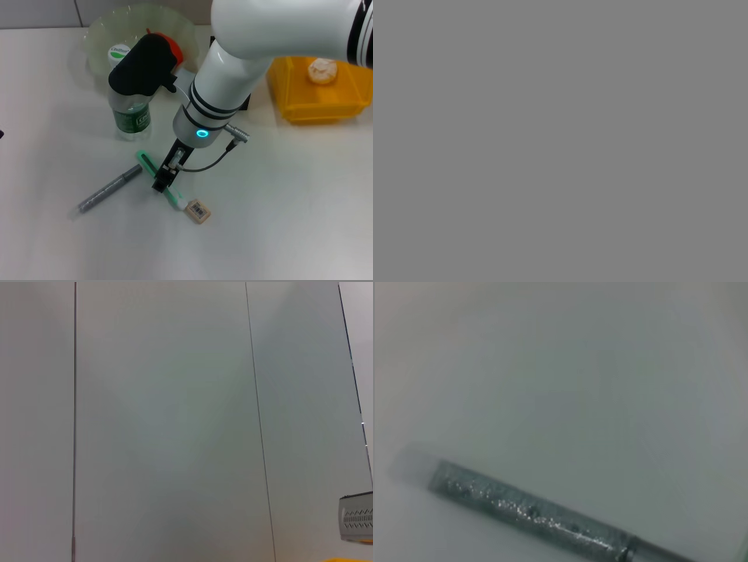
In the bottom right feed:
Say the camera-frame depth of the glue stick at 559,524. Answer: 20.7cm.
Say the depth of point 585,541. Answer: 20.4cm.
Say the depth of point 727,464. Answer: 21.4cm.
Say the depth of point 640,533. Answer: 20.9cm.
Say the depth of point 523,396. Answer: 23.4cm.
